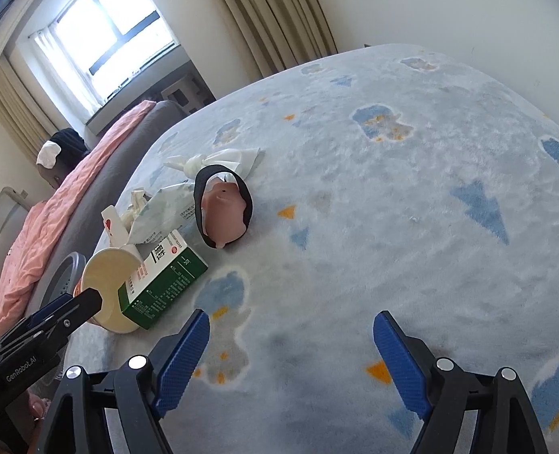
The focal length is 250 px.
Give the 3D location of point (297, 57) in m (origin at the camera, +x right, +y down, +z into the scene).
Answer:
(0.115, -1.279, 1.538)

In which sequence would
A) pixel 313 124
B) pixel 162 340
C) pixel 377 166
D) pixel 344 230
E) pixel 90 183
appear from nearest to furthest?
pixel 162 340 → pixel 344 230 → pixel 377 166 → pixel 313 124 → pixel 90 183

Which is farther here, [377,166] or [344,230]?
[377,166]

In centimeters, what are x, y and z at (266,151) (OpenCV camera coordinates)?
(-1.5, -8.4, 26.9)

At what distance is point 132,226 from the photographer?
0.188 metres

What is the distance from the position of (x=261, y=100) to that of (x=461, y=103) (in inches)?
12.64

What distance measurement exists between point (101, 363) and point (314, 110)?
38.6 cm

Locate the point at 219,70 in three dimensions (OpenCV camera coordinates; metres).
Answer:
(-0.501, -1.280, 1.680)

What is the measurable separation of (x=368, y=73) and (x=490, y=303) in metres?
0.373

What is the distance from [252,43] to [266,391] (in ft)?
6.353

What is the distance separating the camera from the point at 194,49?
4.948 ft

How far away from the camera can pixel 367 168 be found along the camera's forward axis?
0.620 ft

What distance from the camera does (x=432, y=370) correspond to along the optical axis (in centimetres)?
6.0

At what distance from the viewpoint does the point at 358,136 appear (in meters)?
0.222

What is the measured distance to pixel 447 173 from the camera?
15.4 cm

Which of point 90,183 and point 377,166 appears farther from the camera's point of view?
point 90,183

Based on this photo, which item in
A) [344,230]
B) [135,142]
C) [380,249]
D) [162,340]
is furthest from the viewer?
[135,142]

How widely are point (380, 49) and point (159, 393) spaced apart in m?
0.620

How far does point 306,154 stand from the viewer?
0.234 meters

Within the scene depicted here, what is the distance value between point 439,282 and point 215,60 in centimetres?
211.4

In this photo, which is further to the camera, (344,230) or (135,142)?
(135,142)

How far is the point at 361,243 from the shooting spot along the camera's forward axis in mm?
150

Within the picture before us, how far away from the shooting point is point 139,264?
18.6 centimetres
